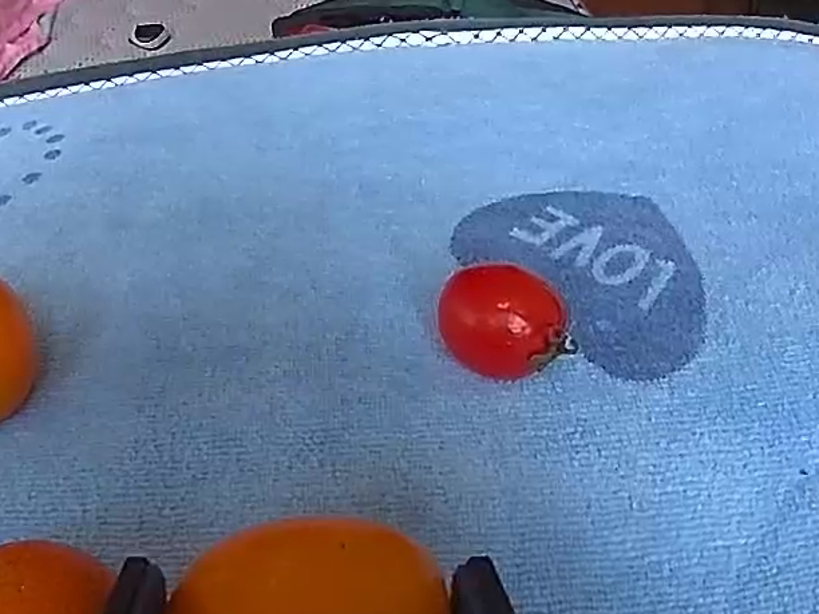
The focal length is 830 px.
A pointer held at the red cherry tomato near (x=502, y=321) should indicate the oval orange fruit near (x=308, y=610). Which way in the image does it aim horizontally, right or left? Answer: left
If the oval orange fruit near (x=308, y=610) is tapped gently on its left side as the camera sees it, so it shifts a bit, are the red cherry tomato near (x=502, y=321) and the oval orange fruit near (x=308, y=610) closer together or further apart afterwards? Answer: closer together
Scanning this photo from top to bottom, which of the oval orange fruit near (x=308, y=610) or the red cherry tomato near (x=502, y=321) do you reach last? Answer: the oval orange fruit
